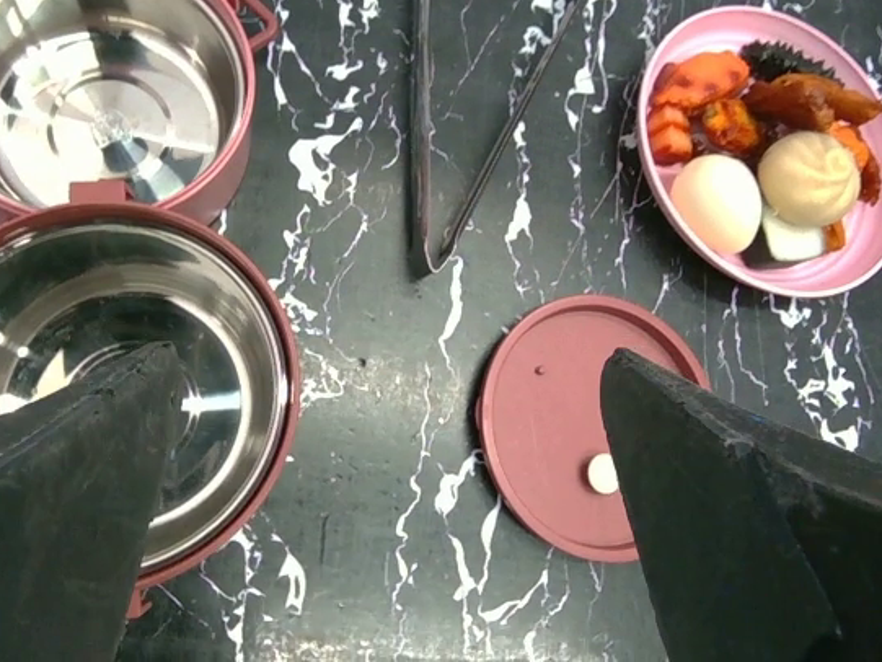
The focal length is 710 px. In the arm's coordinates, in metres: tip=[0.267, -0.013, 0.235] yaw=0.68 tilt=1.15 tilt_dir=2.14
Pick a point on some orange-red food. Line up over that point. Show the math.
Orange-red food: at (708, 79)
Spot straight below the gripper: (309, 407)
Error right in the picture: about 0.256 m
Error up in the picture: about 0.216 m
Picture right, in the arm's axes = (cos(yaw), sin(yaw)) = (cos(0.68), sin(0.68)) = (0.778, 0.629)
Picture up, in the arm's axes = (-sin(yaw), cos(yaw)) = (-0.629, 0.778)
Move = error right * picture right + error up * picture up = 0.256 * (0.778, 0.629) + 0.216 * (-0.629, 0.778) = (0.063, 0.329) m
New position = tip + move = (0.267, -0.013) + (0.063, 0.329) = (0.330, 0.316) m
Length of the move = sqrt(0.063^2 + 0.329^2) = 0.335 m
Lined up before the move (within 0.02 m)? 0.335 >= 0.02, so no
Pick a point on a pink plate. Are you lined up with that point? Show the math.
Pink plate: at (726, 26)
Spot straight below the gripper: (309, 407)
Error right in the picture: about 0.278 m
Error up in the picture: about 0.261 m
Picture right, in the arm's axes = (cos(yaw), sin(yaw)) = (cos(0.68), sin(0.68)) = (0.778, 0.629)
Picture up, in the arm's axes = (-sin(yaw), cos(yaw)) = (-0.629, 0.778)
Move = error right * picture right + error up * picture up = 0.278 * (0.778, 0.629) + 0.261 * (-0.629, 0.778) = (0.052, 0.378) m
New position = tip + move = (0.267, -0.013) + (0.052, 0.378) = (0.319, 0.365) m
Length of the move = sqrt(0.052^2 + 0.378^2) = 0.382 m
Lined up (within 0.02 m)? 0.382 >= 0.02, so no
